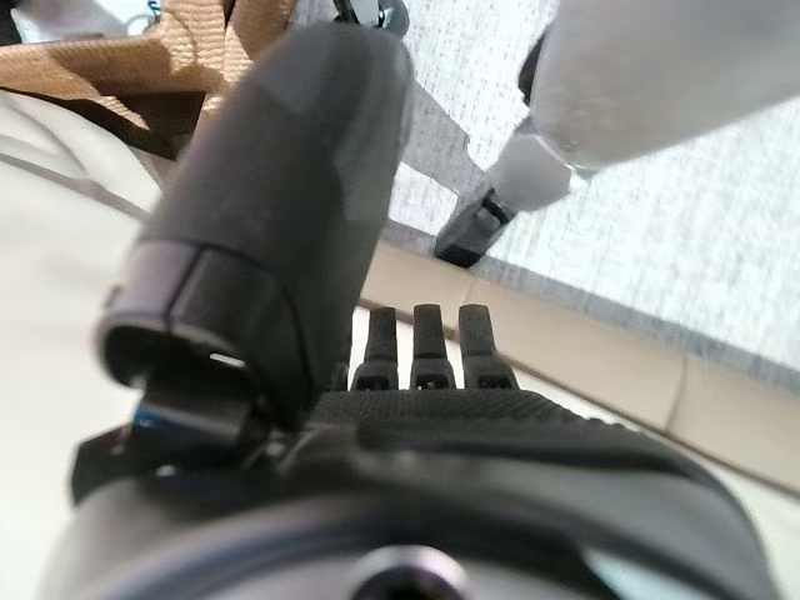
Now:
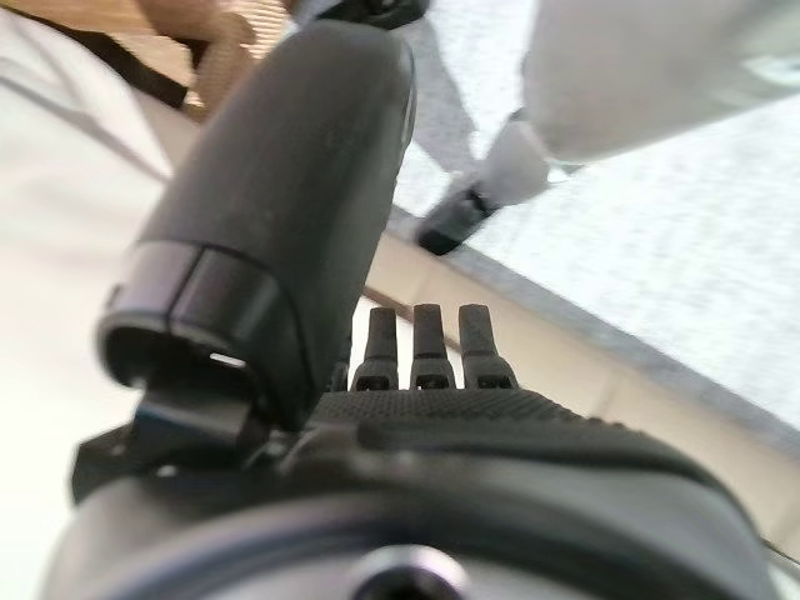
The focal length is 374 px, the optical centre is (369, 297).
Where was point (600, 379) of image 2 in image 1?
[664, 374]
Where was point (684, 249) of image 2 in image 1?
[708, 226]
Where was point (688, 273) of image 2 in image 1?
[716, 249]
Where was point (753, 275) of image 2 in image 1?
[780, 242]
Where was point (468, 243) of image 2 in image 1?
[490, 253]
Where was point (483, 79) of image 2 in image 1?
[478, 89]
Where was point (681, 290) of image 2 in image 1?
[713, 268]
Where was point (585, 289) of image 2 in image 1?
[616, 281]
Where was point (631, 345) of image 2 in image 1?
[672, 331]
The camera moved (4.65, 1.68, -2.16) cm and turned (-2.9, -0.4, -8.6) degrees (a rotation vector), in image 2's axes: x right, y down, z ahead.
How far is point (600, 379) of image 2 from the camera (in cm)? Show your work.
Same point in image 1: (664, 374)
Lens distortion: small
Without the rotation = (664, 374) rotated by (2.9, 0.4, 8.6) degrees = (651, 398)
Parallax in x = 651 - 600 = 51 px
Pixels from centre = 651 - 369 = 282 px
Depth = (focal length * move right - pixels from centre * move ahead) / parallax = (374 * 4.65 - 282 * (-2.16)) / 51 = (1739.1 - (-609.12)) / 51 = 2348.22 / 51 = 46.0 cm
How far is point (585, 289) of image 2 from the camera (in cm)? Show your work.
Same point in image 1: (616, 281)
Lens distortion: small
Without the rotation = (616, 281) rotated by (2.9, 0.4, 8.6) degrees = (621, 300)
Parallax in x = 621 - 585 = 36 px
Pixels from centre = 621 - 369 = 252 px
Depth = (focal length * move right - pixels from centre * move ahead) / parallax = (374 * 4.65 - 252 * (-2.16)) / 36 = (1739.1 - (-544.32)) / 36 = 2283.42 / 36 = 63.4 cm
